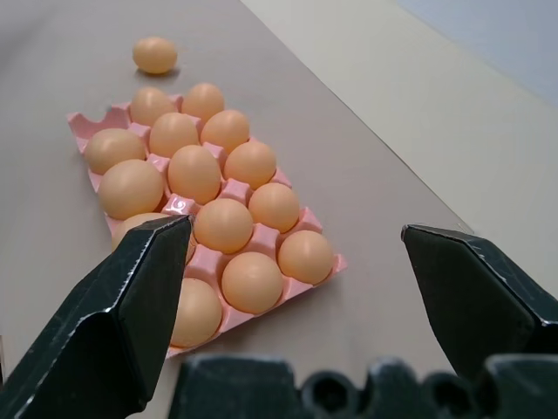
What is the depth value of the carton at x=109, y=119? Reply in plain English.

About 12.4 inches.

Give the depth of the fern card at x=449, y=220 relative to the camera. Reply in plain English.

There isn't a fern card in this view.

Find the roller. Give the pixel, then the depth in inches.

This photo doesn't show any roller.

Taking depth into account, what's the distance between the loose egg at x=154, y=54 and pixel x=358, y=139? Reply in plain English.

Estimated: 10.0 inches.

